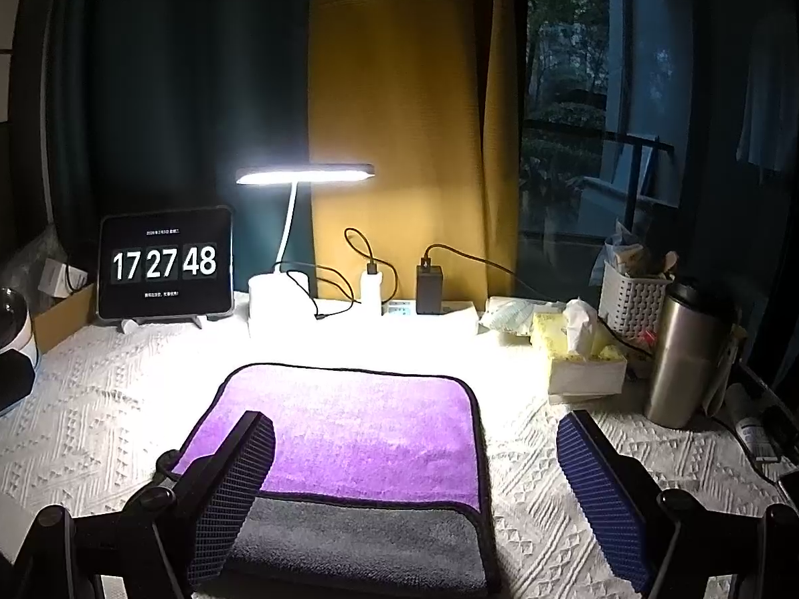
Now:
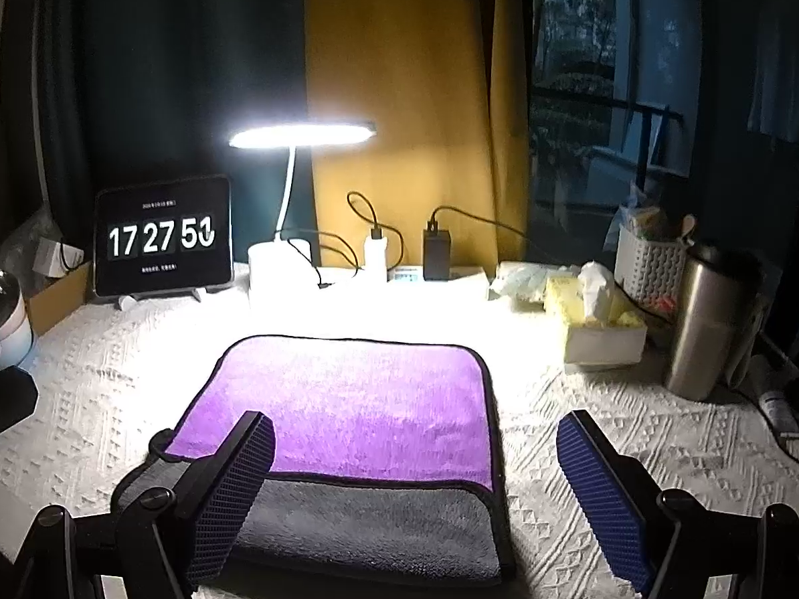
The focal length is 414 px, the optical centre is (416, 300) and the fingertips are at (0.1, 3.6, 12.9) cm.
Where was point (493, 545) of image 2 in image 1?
[480, 560]
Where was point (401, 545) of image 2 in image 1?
[396, 559]
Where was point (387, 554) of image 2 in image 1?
[383, 567]
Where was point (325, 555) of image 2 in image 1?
[326, 567]
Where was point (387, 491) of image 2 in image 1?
[382, 511]
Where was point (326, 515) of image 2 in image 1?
[326, 532]
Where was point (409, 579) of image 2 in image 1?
[403, 590]
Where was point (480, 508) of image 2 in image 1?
[468, 527]
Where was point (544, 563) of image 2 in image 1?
[527, 577]
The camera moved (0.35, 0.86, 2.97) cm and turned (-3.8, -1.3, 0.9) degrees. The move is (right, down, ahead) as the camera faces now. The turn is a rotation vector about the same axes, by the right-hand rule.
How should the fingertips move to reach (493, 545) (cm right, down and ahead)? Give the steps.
Same point in image 1: (480, 560)
Lens distortion: too large to triangulate
Depth ≈ 24.0 cm
Right of the camera ≈ 5.2 cm
Down from the camera ≈ 16.6 cm
Offset = (right, down, depth) - fingertips = (5.2, 16.6, 24.0) - (0.1, 3.6, 12.9) = (5.1, 13.0, 11.1) cm
Between the fingers? no
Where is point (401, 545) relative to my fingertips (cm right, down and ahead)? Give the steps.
Same point in image 1: (396, 559)
Lens distortion: too large to triangulate
Depth ≈ 23.6 cm
Right of the camera ≈ -0.9 cm
Down from the camera ≈ 16.1 cm
Offset = (right, down, depth) - fingertips = (-0.9, 16.1, 23.6) - (0.1, 3.6, 12.9) = (-1.0, 12.5, 10.7) cm
Between the fingers? no
